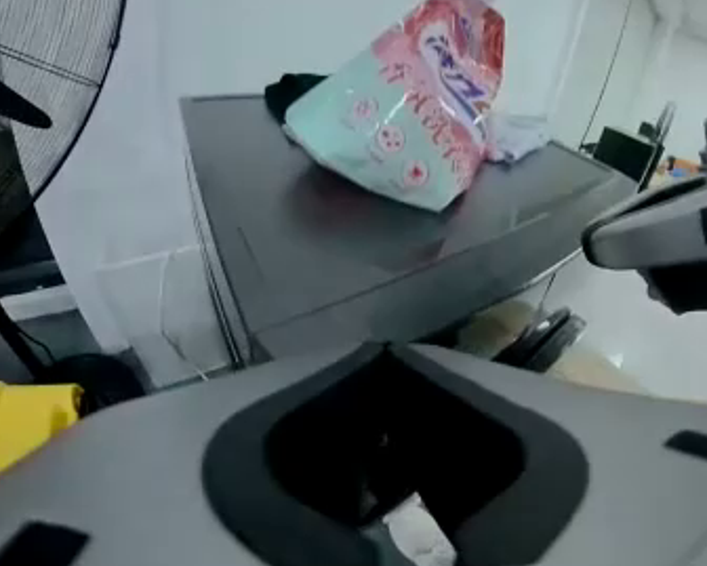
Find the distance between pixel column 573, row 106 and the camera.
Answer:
190.8 cm
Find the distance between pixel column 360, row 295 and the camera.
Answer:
18.3 cm
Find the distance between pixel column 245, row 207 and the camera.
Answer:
22.8 cm
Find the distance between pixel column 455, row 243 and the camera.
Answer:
23.0 cm
